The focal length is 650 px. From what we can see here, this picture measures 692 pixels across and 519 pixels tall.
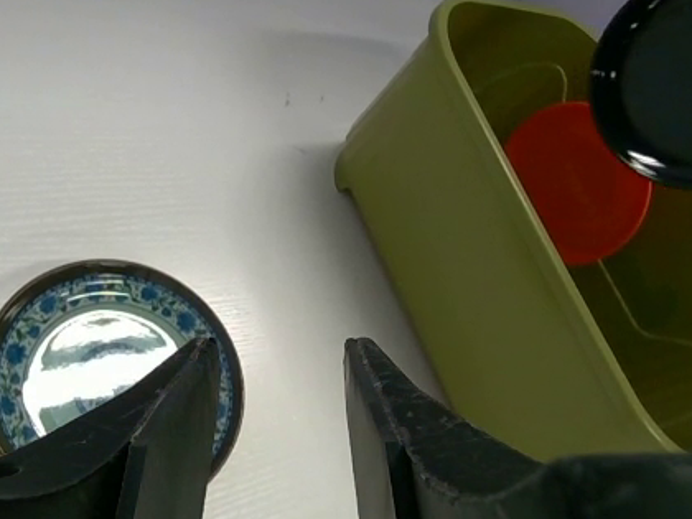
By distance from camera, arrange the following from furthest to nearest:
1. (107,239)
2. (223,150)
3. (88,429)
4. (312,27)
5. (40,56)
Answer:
(312,27) > (223,150) > (40,56) > (107,239) > (88,429)

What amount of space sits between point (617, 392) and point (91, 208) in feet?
1.161

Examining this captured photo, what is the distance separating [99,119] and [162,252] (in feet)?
0.361

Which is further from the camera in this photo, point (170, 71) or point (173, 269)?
point (170, 71)

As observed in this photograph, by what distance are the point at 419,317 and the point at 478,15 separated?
0.247 m

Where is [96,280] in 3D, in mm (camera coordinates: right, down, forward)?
(-148, 13, 372)

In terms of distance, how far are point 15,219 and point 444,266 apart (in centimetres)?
30.3

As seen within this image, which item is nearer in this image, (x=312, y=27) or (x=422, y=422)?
(x=422, y=422)

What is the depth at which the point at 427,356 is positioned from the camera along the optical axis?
54.1 centimetres

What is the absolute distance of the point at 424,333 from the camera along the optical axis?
21.19 inches

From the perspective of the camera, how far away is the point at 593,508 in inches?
1.31

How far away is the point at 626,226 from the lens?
0.578 meters

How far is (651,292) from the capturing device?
2.077 ft

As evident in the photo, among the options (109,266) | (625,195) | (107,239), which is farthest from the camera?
(625,195)

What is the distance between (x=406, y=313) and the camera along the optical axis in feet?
1.802

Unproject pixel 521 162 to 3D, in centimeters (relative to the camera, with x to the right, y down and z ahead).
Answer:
(17.0, -9.4, 64.1)

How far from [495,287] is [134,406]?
393 millimetres

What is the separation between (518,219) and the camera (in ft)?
1.427

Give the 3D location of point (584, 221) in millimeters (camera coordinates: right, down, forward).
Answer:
(217, -34, 604)

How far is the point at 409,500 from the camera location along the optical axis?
6.5 cm

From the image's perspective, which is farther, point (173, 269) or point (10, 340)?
point (173, 269)

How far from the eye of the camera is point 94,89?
462 mm

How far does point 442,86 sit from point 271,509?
0.309 metres
